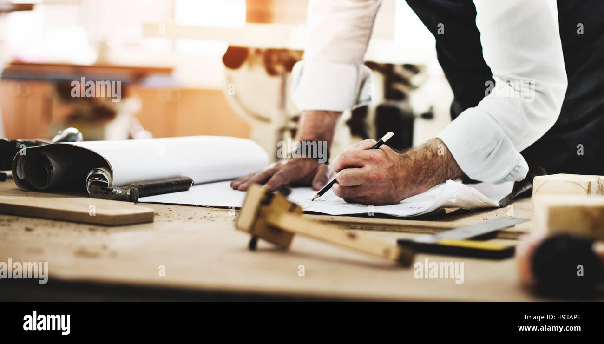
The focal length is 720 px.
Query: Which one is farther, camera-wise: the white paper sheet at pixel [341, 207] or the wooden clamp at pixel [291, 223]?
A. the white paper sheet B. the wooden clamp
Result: A
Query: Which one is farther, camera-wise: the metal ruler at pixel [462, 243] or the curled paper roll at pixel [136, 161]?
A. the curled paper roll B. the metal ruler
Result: A
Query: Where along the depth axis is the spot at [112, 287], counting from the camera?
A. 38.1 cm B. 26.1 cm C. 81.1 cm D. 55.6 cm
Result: C
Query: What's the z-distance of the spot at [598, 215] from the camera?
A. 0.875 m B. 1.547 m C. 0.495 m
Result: A
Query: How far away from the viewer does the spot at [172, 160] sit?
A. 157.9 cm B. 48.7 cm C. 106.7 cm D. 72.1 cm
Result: A
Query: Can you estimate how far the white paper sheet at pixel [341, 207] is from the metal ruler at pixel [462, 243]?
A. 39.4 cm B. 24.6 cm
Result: A
